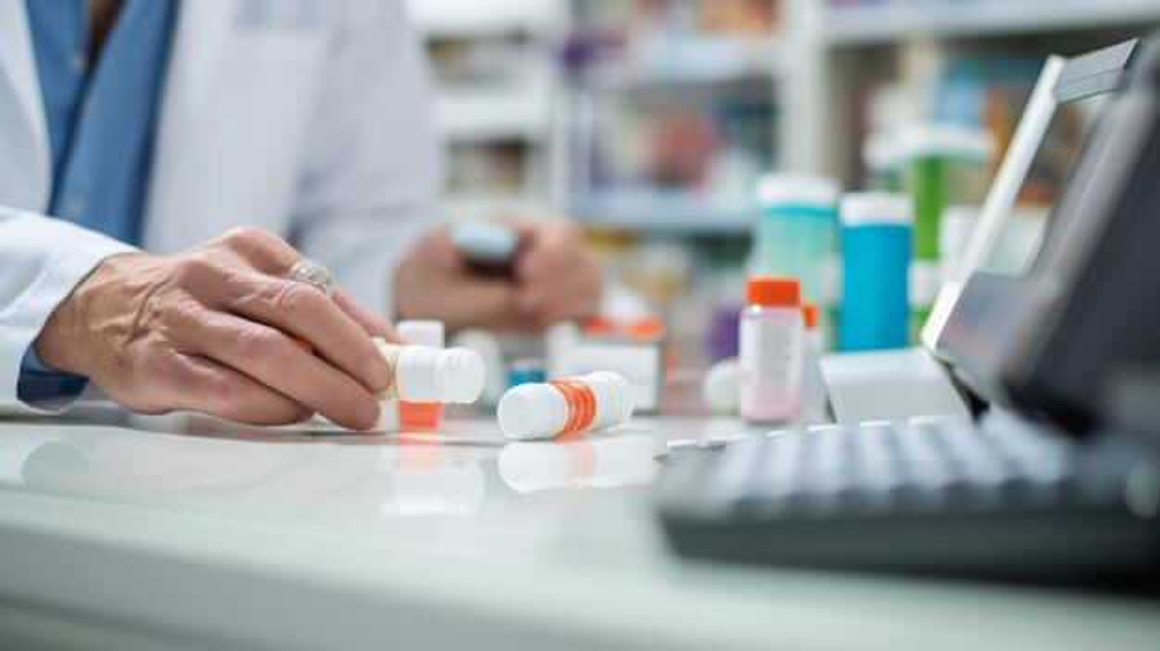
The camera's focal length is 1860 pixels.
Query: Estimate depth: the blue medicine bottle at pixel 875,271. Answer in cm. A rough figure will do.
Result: 111 centimetres
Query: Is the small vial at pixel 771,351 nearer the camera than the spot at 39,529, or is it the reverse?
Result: the spot at 39,529
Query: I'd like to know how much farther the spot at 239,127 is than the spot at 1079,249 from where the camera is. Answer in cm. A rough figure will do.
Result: 83 centimetres
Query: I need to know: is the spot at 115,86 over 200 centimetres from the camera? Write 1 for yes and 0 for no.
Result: 0
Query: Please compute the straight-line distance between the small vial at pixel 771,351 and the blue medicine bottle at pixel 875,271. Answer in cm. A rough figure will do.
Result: 11 centimetres
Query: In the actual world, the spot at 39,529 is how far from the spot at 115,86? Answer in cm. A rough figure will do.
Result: 74 centimetres
